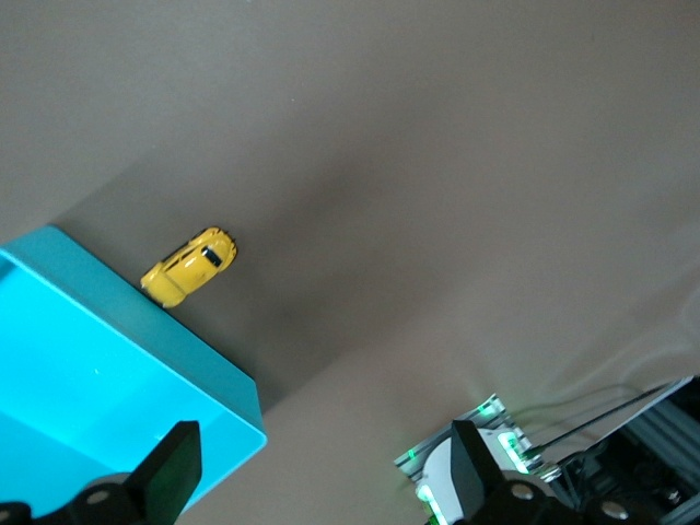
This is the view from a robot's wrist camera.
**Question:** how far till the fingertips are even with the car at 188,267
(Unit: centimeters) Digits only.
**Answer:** 27.9

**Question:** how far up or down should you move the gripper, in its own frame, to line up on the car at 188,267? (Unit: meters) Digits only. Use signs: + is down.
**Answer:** -0.038

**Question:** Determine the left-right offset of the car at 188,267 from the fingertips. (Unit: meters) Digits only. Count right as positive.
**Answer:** -0.161

